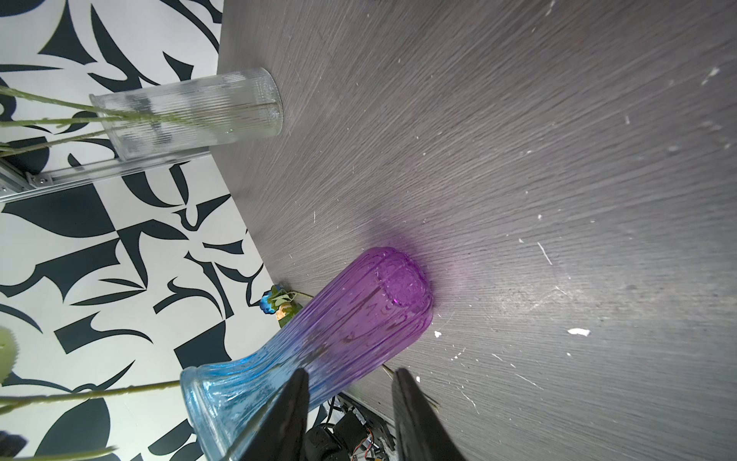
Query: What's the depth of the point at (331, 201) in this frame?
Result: The point at (331, 201) appears at a camera distance of 36.3cm.
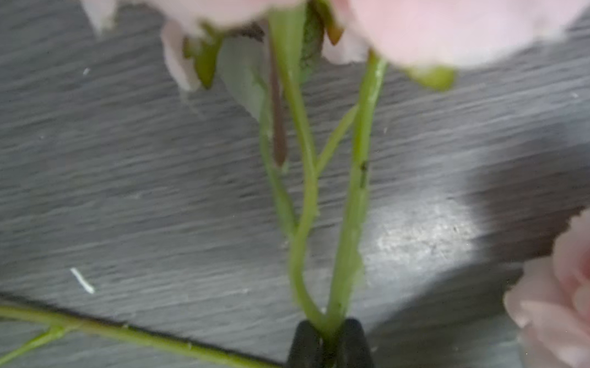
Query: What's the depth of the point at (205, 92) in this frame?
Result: The point at (205, 92) appears at a camera distance of 9.8cm.
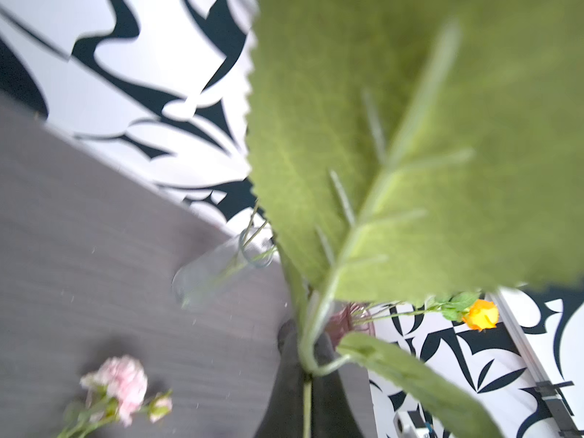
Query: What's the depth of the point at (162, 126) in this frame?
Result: The point at (162, 126) appears at a camera distance of 47.8cm.
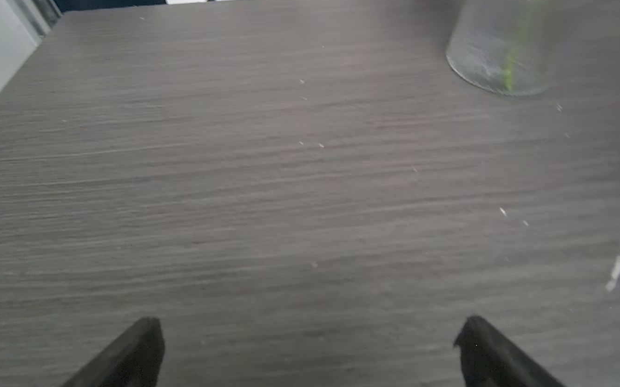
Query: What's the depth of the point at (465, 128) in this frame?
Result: The point at (465, 128) appears at a camera distance of 22.9cm.
